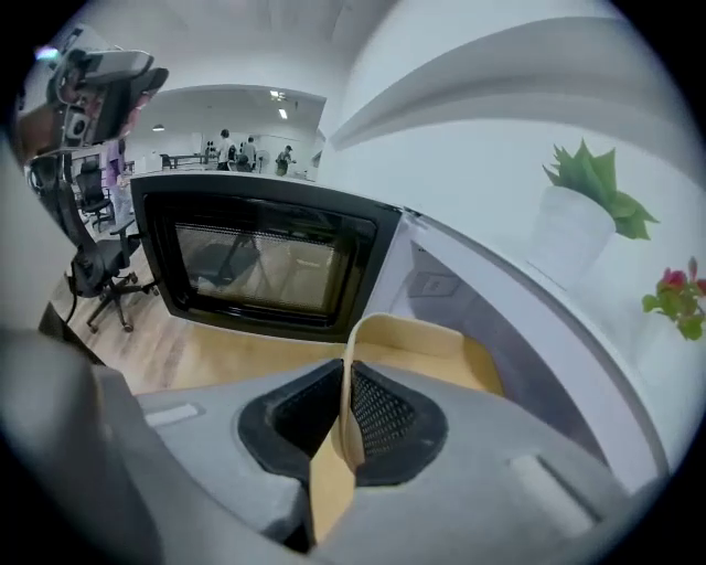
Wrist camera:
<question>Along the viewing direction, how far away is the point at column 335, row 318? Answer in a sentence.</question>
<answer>The depth of the point at column 335, row 318 is 26.5 centimeters.</answer>
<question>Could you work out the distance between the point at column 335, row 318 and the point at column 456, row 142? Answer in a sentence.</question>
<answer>In the real scene, the point at column 335, row 318 and the point at column 456, row 142 are separated by 61.7 centimeters, point to point.</answer>
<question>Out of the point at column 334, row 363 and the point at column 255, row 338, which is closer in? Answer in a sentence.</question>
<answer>The nearer to the camera, of the point at column 334, row 363 and the point at column 255, row 338, is the point at column 334, row 363.</answer>
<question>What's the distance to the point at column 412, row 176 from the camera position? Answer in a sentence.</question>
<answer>Measured from the camera, the point at column 412, row 176 is 61.9 centimeters away.</answer>
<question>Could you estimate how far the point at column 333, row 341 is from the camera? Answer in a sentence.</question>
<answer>The point at column 333, row 341 has a depth from the camera of 29.6 centimeters.</answer>
